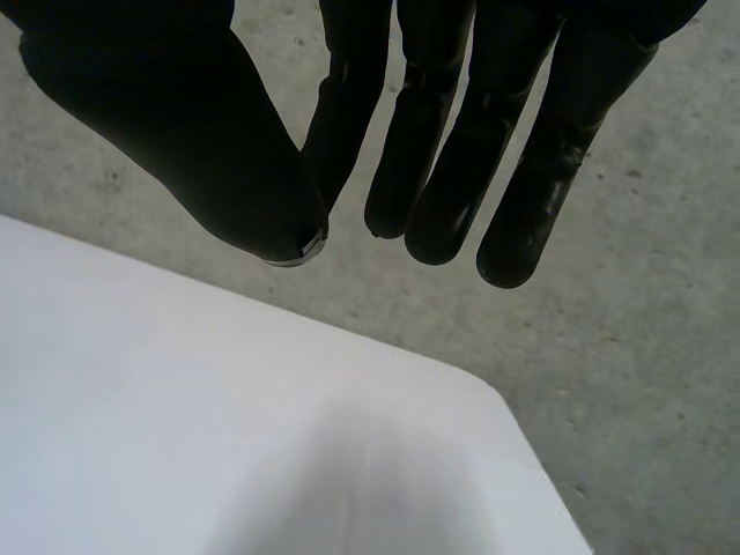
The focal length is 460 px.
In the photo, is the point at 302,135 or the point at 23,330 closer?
the point at 23,330

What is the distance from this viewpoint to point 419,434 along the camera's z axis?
296 mm

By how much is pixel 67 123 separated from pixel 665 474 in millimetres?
733

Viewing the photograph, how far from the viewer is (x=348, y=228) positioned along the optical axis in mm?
465

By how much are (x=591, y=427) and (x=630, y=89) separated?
0.34m

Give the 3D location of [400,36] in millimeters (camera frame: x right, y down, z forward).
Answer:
(33, -228, 435)

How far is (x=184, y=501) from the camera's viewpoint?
0.574 feet

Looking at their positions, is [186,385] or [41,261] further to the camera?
[41,261]

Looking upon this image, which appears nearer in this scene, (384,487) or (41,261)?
(384,487)

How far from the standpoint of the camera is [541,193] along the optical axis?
114 millimetres

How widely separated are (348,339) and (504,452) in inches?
7.45

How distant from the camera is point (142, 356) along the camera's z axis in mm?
277

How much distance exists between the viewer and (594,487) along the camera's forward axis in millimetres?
494

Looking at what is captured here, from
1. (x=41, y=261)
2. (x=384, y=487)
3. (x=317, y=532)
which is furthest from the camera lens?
(x=41, y=261)

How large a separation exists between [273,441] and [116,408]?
7.7cm

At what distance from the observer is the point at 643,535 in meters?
0.50

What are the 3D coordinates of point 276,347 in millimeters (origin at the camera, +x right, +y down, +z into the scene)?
(-71, 59, 366)

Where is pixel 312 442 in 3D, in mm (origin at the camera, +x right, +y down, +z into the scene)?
(-29, 91, 244)

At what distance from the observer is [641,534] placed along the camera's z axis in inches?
19.69

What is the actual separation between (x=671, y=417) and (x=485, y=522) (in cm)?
36.6

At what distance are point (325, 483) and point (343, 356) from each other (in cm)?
18.5

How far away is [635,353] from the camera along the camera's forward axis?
0.47m

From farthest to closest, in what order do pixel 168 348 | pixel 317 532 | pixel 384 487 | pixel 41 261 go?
pixel 41 261
pixel 168 348
pixel 384 487
pixel 317 532
